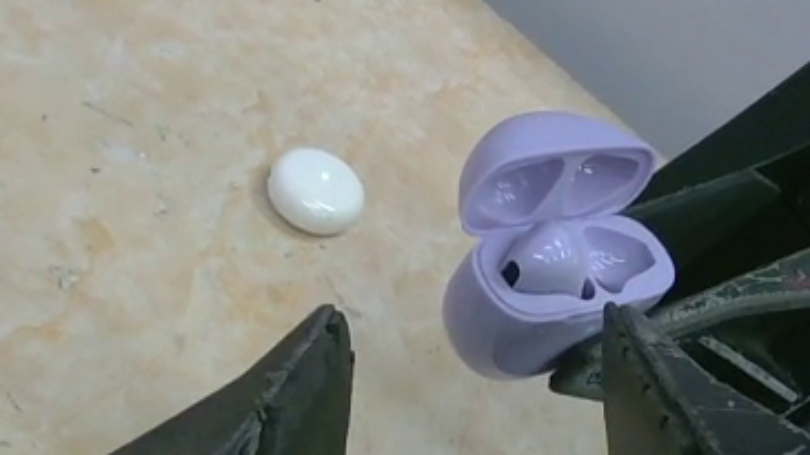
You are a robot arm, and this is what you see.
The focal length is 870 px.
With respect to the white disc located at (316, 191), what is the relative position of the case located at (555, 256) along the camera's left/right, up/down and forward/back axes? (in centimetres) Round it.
9 centimetres to the right, then 2 centimetres down, then 27 centimetres back
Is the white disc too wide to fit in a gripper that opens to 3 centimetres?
yes
